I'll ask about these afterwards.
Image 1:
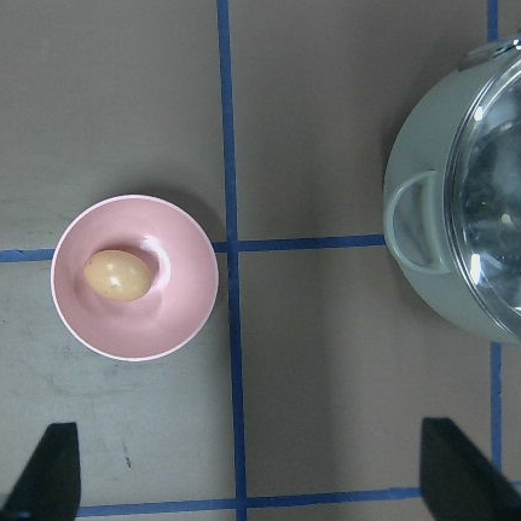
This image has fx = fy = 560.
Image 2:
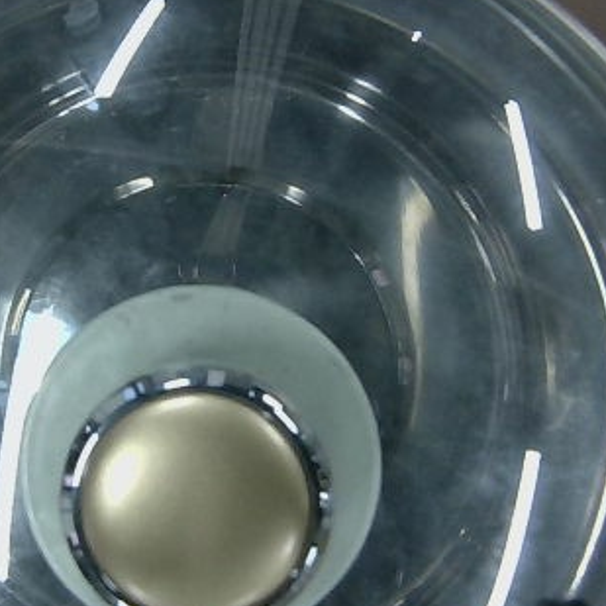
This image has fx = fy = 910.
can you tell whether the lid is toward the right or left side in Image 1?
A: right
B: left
A
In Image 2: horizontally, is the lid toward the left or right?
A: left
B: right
A
